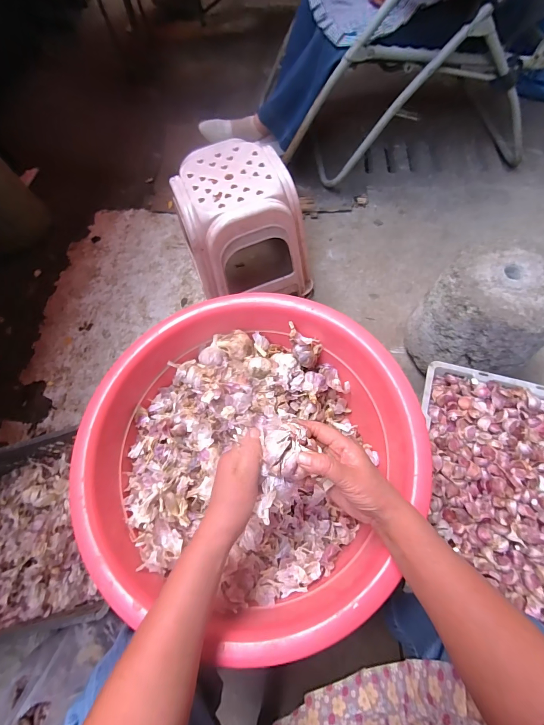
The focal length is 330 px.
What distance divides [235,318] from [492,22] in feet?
3.35

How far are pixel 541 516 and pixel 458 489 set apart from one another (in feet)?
0.48

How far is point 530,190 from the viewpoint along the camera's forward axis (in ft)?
3.91

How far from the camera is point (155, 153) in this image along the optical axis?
1.40m

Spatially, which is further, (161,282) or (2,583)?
(161,282)

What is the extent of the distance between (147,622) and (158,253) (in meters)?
1.11

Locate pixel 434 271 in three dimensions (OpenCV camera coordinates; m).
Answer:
(0.525, -0.295, 1.074)

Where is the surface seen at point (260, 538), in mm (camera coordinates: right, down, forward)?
(-16, 256, 484)

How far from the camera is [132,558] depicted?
0.44m

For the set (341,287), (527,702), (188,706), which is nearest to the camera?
(527,702)

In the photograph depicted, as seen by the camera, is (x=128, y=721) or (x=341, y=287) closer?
(x=128, y=721)

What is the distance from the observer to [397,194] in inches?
49.33

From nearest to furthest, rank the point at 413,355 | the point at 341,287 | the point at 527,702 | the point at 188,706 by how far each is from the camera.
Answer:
the point at 527,702, the point at 188,706, the point at 413,355, the point at 341,287

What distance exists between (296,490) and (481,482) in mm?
413

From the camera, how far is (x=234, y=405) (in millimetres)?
543

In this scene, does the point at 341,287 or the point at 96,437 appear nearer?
the point at 96,437

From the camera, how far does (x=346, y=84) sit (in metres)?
1.53

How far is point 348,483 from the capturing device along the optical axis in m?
0.34

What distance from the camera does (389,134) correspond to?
1.41 metres

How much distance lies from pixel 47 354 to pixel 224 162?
78.4cm

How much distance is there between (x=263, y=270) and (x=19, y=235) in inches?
34.45

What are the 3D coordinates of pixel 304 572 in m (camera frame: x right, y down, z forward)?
(0.043, 0.277, 0.439)

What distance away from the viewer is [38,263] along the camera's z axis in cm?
120.6
